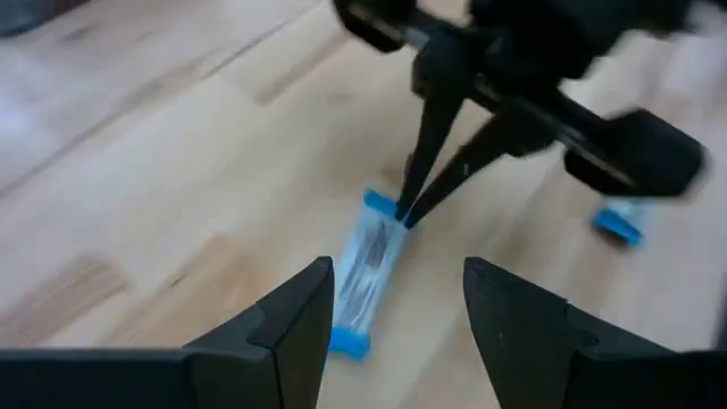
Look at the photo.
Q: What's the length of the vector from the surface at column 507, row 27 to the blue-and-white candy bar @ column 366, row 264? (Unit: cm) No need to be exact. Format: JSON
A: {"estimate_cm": 13}
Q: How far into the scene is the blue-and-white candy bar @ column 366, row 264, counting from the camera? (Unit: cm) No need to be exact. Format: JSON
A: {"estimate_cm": 20}
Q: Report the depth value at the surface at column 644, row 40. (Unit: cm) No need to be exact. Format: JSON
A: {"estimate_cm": 34}
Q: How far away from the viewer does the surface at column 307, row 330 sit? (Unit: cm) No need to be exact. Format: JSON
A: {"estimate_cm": 7}
